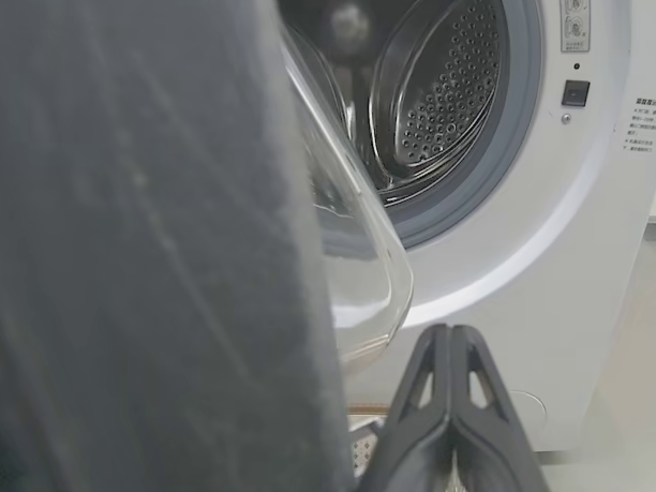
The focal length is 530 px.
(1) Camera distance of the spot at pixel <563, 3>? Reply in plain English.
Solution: Relative to the camera, the spot at pixel <563, 3> sits at a depth of 37.9 cm.
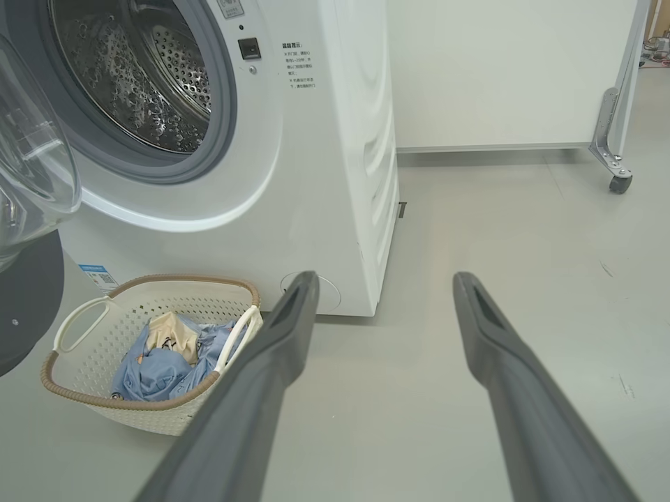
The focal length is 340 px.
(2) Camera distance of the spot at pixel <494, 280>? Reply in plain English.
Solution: Relative to the camera, the spot at pixel <494, 280> sits at a depth of 62.8 cm.
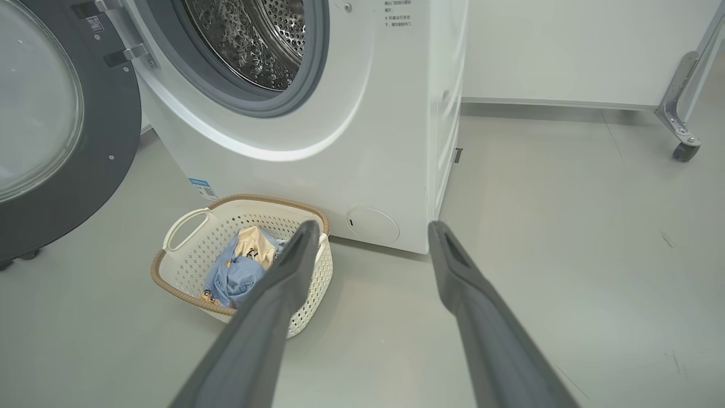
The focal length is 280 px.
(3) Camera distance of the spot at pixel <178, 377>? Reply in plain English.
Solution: Relative to the camera, the spot at pixel <178, 377> sits at a depth of 44.8 cm.
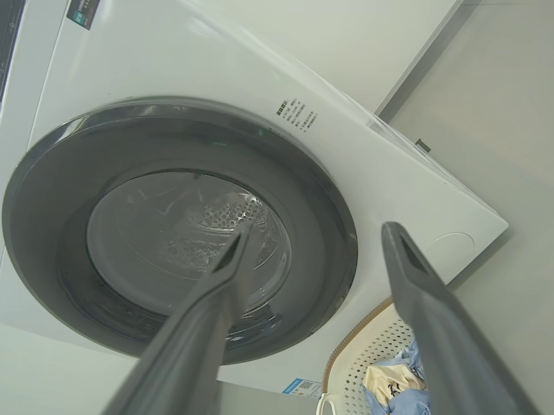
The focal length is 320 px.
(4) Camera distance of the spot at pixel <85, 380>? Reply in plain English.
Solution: Relative to the camera, the spot at pixel <85, 380> sits at a depth of 101.6 cm.
